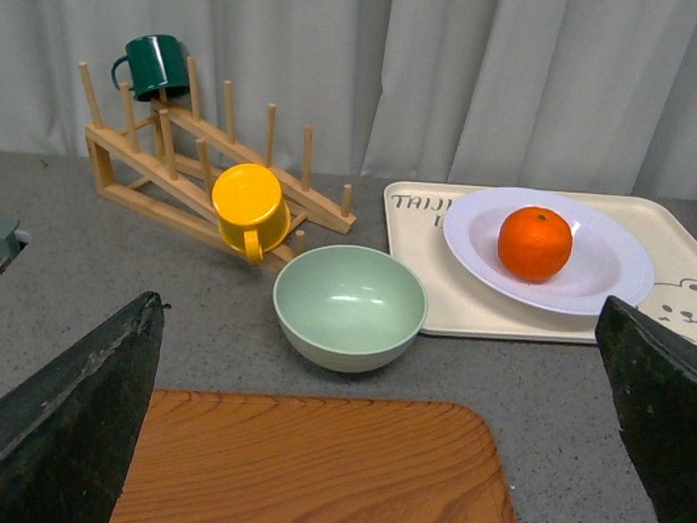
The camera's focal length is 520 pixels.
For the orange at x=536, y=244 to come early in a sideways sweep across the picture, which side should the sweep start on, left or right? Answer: right
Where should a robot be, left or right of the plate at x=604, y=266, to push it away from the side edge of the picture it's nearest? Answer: right
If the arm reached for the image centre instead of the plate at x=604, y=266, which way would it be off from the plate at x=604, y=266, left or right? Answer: left
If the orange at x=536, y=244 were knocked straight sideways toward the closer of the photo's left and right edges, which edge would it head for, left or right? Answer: right
